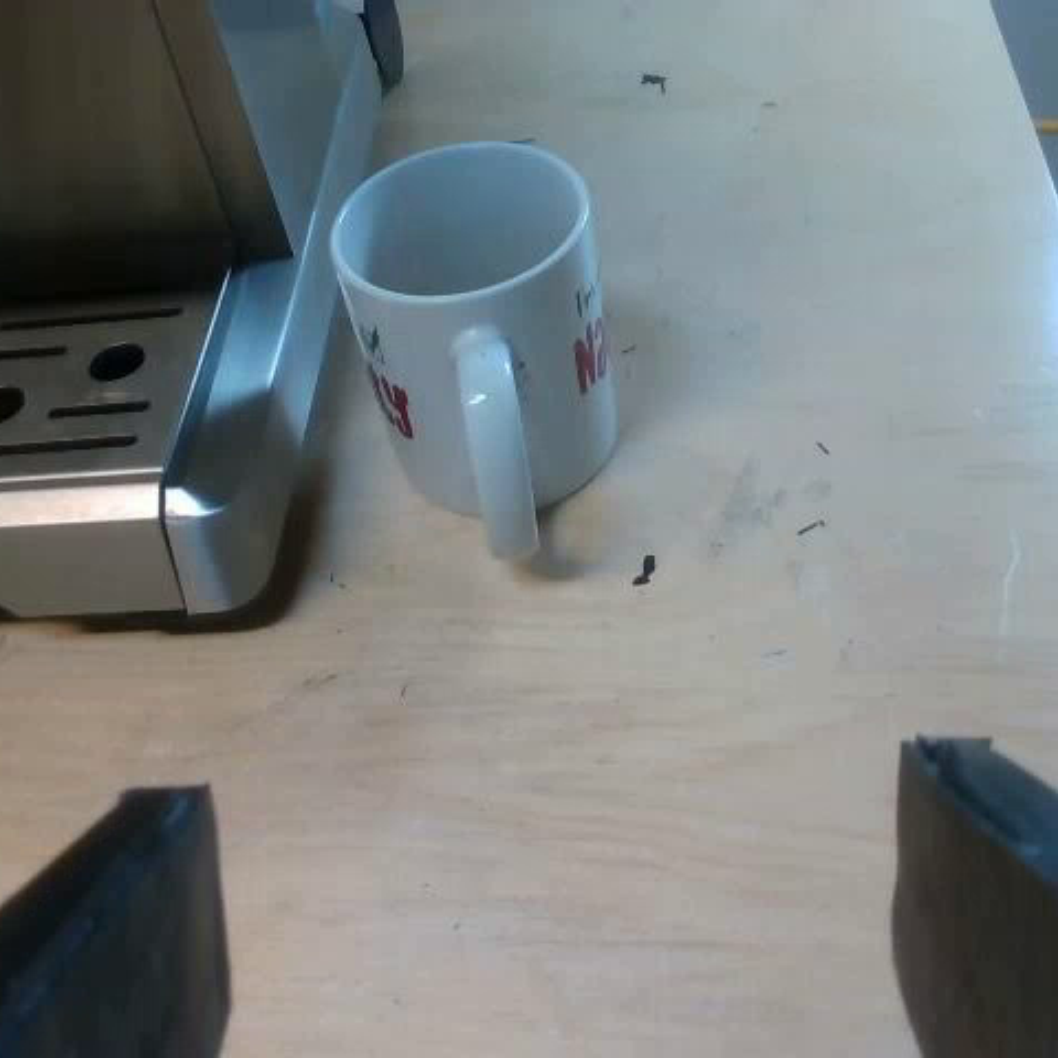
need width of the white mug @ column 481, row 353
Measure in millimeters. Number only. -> 76
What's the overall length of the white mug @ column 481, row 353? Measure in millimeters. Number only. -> 121
